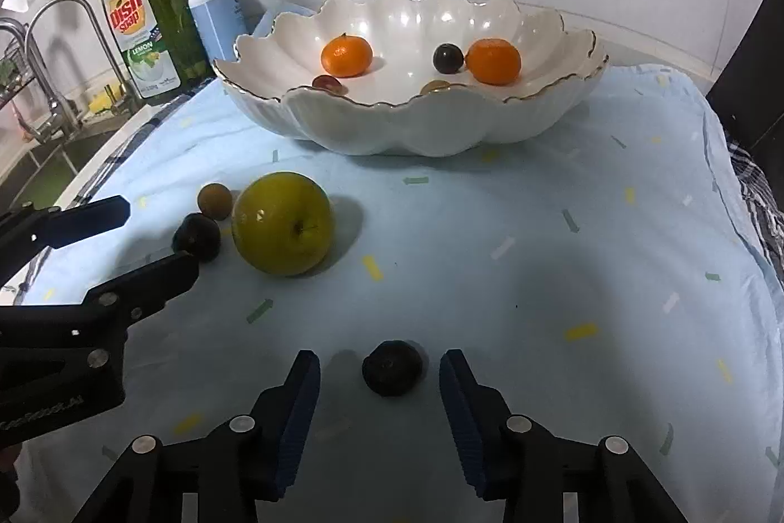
[request] Suppose the photo is turned upside down. Does the small dark round fruit at pixel (391,371) end up nearer the bottom than the apple at pixel (283,220)?
(A) no (B) yes
[reply] (A) no
[request] Would a right-to-left scan of this photo reach the orange at pixel (494,60) before the apple at pixel (283,220)?
(A) yes (B) no
[reply] (A) yes
[request] To list the orange at pixel (494,60) after the apple at pixel (283,220) when naming things across the image from one edge to the other, which edge, left or right, do you begin at?
(A) right (B) left
[reply] (B) left
[request] Suppose the length of the apple at pixel (283,220) minus the length of the small dark round fruit at pixel (391,371) came out above zero. Must something have gone wrong?
(A) no (B) yes
[reply] (A) no
[request] Suppose a drawer is sized exactly for the small dark round fruit at pixel (391,371). Could the apple at pixel (283,220) go in it?
(A) no (B) yes
[reply] (A) no
